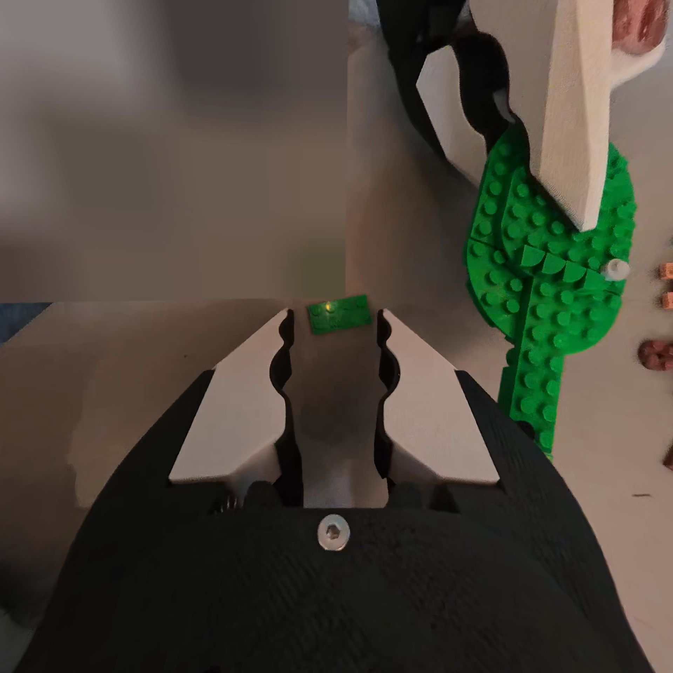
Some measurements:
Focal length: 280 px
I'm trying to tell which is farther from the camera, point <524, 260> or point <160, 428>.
Looking at point <524, 260> and point <160, 428>, the one further back is point <524, 260>.
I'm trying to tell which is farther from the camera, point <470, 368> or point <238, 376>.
From the camera's viewpoint, the farther of point <470, 368> and point <238, 376> is point <470, 368>.
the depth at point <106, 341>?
Point <106, 341> has a depth from the camera of 158 millimeters.
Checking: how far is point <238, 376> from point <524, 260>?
Going straight from point <238, 376> to point <524, 260> covers 102 millimeters.
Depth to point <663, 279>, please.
Point <663, 279> lies at roughly 151 millimeters from the camera.
